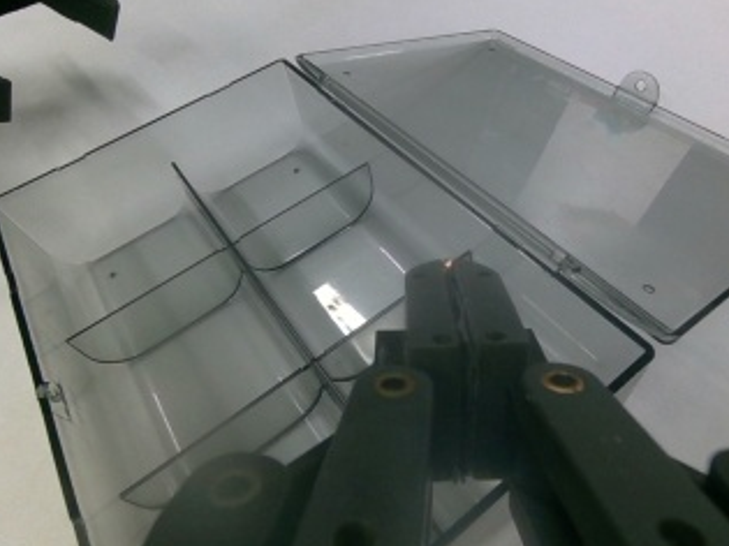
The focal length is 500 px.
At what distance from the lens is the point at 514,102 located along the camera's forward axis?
0.24 metres

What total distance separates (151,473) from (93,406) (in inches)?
1.09

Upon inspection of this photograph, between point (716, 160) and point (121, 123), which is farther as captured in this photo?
point (121, 123)

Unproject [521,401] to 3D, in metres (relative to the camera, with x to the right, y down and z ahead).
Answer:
(0.022, 0.018, 0.068)

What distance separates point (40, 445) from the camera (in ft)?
0.57

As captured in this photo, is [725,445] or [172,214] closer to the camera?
[725,445]

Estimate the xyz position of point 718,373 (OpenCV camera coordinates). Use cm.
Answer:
(10.8, 3.1, 14.4)

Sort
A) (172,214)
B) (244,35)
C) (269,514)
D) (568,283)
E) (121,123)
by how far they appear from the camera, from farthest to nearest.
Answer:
(244,35), (121,123), (172,214), (568,283), (269,514)

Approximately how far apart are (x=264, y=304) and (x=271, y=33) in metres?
0.21

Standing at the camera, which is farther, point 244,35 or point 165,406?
point 244,35

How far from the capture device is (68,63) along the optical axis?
346 mm

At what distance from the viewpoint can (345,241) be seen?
0.20 m

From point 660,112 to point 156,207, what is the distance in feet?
0.74

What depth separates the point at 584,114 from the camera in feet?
0.73

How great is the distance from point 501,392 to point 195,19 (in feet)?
1.19

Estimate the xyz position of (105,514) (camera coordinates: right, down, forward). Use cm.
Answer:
(-6.0, 5.6, 12.1)

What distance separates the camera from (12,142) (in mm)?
296

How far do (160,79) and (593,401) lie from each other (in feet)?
1.04

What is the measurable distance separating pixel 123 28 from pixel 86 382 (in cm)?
30.0

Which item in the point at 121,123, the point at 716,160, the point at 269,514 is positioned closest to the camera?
the point at 269,514

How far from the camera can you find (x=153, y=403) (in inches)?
6.86

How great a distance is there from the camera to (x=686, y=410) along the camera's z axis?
5.51 inches

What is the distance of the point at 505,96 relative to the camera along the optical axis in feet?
0.79
